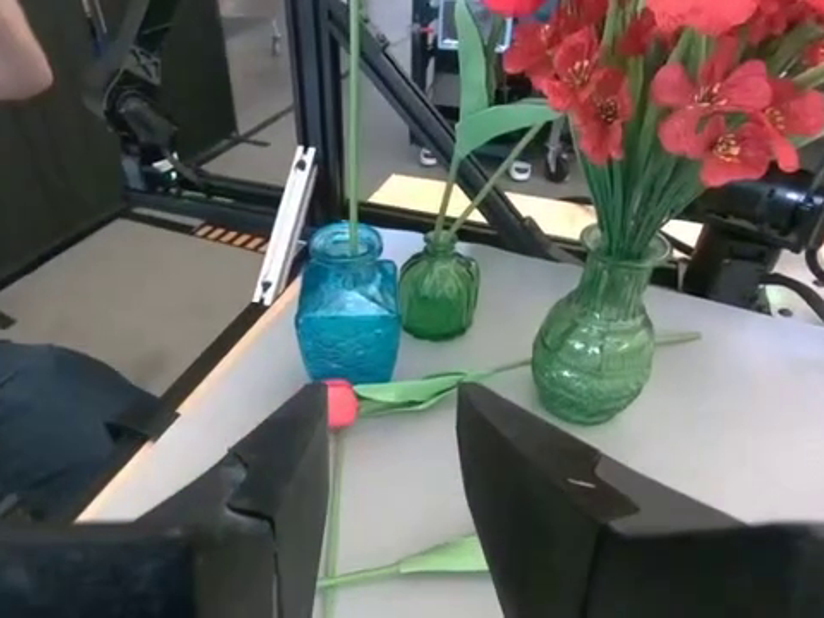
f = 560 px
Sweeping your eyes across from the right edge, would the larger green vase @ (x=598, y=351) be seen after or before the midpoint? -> Before.
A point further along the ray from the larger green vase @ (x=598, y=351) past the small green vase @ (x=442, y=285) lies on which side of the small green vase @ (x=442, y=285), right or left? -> Left.
